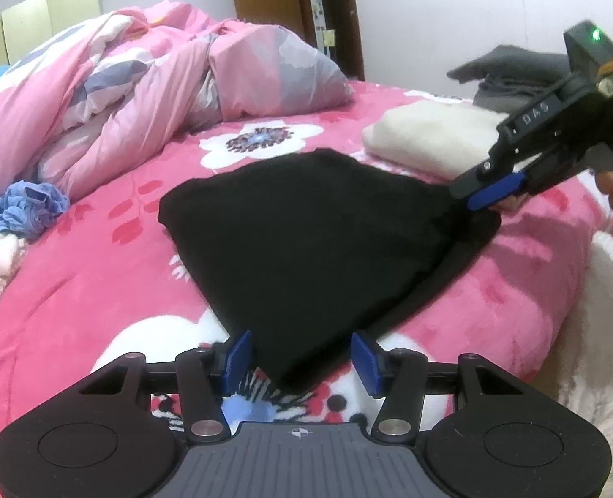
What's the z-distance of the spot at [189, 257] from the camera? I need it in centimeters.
25.8
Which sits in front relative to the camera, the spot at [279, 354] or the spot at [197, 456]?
spot at [197, 456]
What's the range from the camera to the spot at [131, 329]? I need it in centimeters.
21.7
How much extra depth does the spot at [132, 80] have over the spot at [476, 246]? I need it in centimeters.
33.2
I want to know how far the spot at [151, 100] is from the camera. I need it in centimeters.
57.4
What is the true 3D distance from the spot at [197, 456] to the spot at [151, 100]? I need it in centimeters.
71.5
